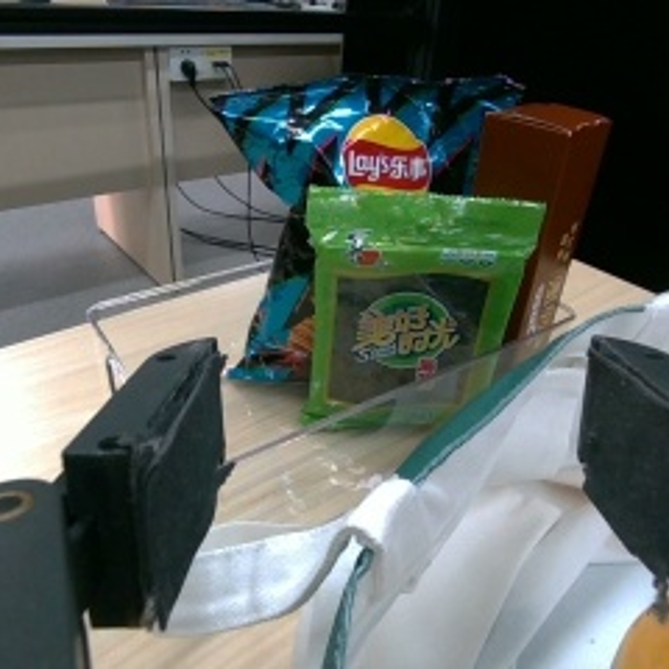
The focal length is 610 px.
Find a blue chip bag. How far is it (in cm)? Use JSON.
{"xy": [352, 154], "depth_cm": 32.6}
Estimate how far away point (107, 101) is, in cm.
141.5
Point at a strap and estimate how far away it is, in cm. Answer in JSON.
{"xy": [280, 567], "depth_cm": 17.9}
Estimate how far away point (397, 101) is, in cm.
34.3
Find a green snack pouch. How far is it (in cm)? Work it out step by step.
Position in the image: (413, 310)
Opposite edges: (315, 303), (510, 306)
Apparent size = √((510 - 315)² + (306 - 303)²) = 195 px
Physical size ≈ 10.3 cm
Distance from the camera = focal length × physical size / apparent size = 610 × 10.3 / 195 = 32.2 cm
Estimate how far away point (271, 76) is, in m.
1.643
